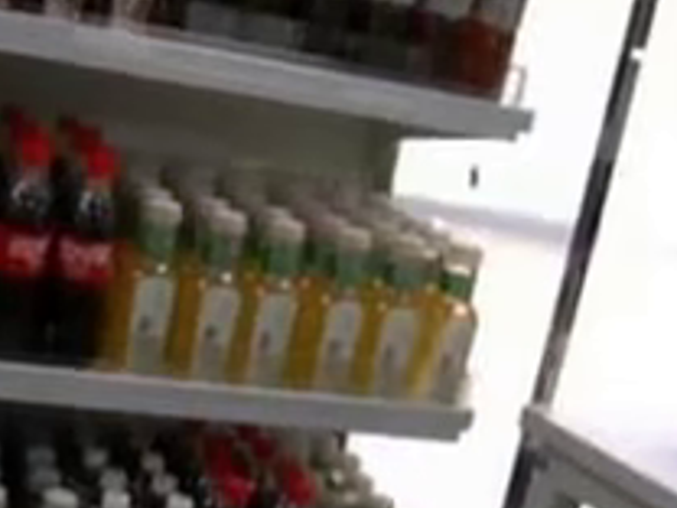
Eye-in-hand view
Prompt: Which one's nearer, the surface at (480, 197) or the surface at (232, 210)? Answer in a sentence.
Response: Between the surface at (480, 197) and the surface at (232, 210), the one that comes first in depth is the surface at (232, 210).

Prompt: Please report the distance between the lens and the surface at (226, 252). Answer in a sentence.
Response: From the lens, the surface at (226, 252) is about 3.9 feet away.

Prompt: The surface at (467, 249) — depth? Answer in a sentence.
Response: The camera is separated from the surface at (467, 249) by 4.4 feet.

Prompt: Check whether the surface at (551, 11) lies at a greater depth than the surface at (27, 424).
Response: Yes

